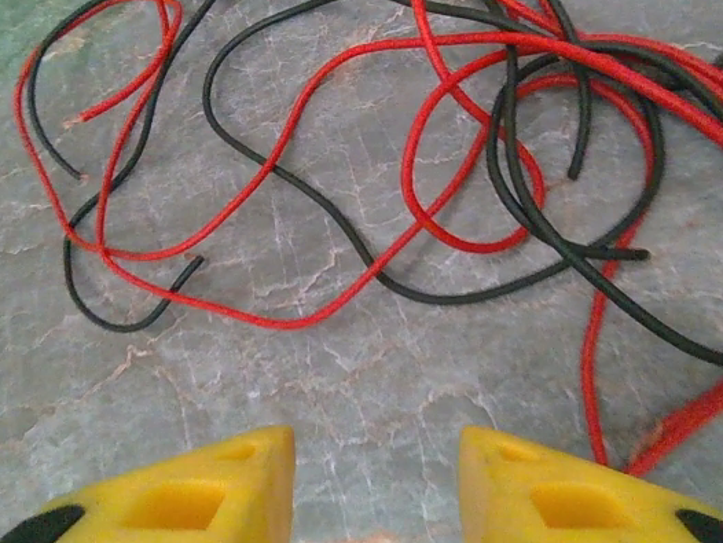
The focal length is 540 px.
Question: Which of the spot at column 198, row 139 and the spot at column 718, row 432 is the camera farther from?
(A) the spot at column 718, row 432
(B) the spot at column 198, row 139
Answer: B

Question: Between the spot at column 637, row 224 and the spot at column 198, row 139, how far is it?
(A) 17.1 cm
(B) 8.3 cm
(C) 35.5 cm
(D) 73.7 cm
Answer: A

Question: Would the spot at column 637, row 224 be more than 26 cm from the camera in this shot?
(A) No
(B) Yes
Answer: A

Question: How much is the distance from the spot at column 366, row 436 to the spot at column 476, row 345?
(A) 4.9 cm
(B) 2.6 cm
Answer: A

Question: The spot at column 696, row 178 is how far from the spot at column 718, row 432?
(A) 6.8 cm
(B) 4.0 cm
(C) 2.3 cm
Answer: A

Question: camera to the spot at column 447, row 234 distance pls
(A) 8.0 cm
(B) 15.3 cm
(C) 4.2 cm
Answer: B

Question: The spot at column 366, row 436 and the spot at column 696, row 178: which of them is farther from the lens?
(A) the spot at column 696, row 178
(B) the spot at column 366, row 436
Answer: B

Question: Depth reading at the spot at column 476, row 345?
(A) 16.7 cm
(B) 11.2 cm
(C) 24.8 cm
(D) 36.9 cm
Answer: A

